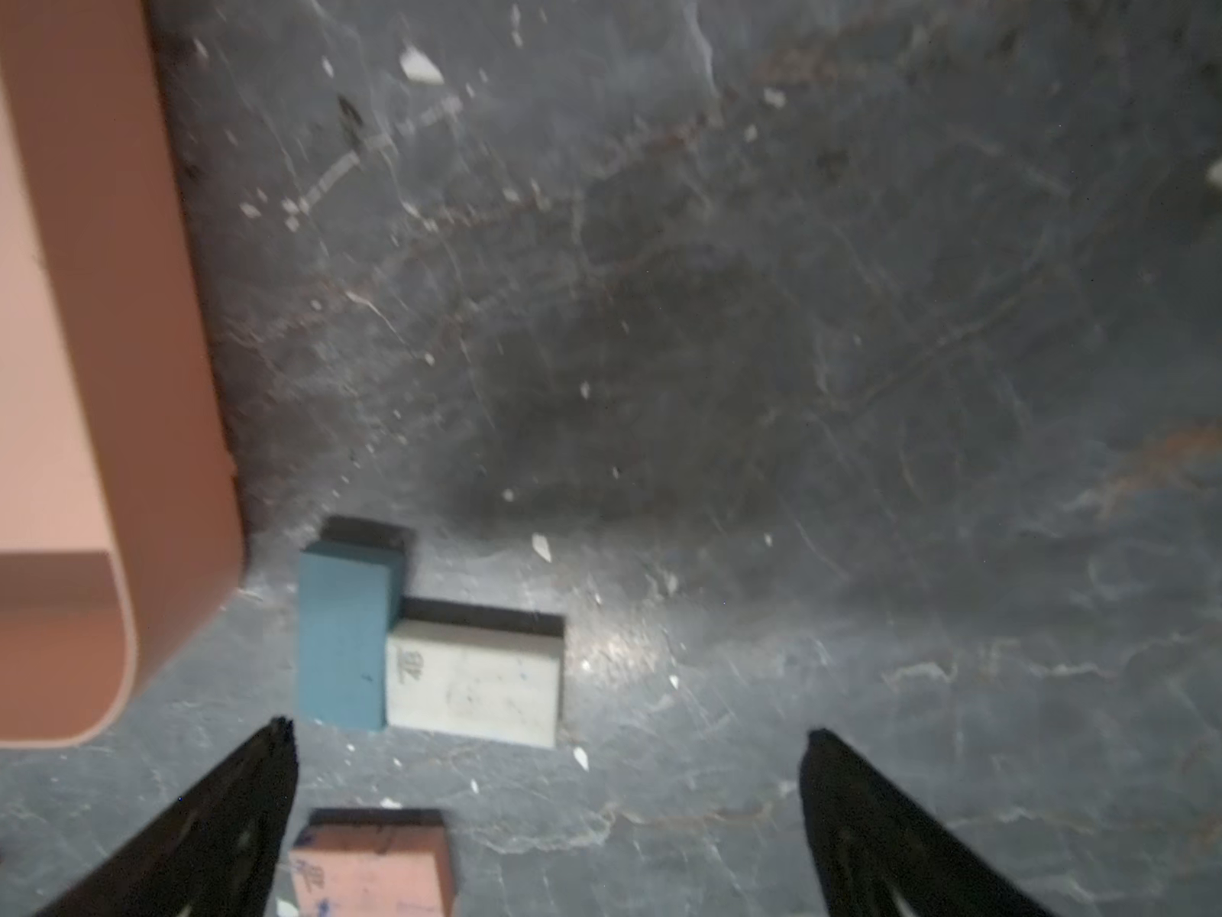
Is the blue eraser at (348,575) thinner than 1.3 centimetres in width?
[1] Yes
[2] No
2
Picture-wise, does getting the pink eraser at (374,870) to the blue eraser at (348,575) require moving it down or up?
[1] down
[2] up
2
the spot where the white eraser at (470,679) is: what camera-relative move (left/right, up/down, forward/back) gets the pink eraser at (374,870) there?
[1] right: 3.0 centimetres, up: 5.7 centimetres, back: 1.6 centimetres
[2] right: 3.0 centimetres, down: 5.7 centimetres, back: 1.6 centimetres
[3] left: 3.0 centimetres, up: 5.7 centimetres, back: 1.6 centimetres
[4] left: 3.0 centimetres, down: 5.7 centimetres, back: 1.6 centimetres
1
